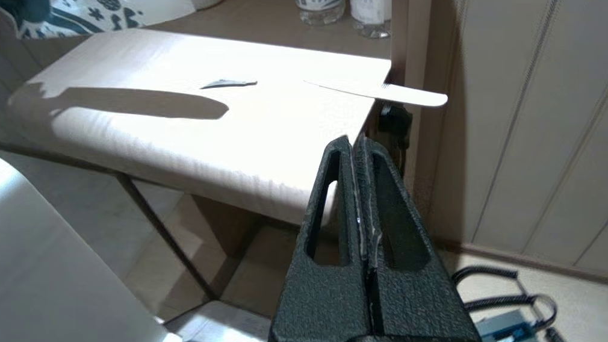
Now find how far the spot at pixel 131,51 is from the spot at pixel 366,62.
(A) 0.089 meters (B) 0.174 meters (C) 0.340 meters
(C) 0.340 meters
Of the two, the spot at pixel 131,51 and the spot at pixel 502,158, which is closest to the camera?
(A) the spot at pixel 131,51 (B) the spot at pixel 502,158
(A) the spot at pixel 131,51
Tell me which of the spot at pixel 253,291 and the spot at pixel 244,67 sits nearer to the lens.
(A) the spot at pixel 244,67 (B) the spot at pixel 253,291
(A) the spot at pixel 244,67
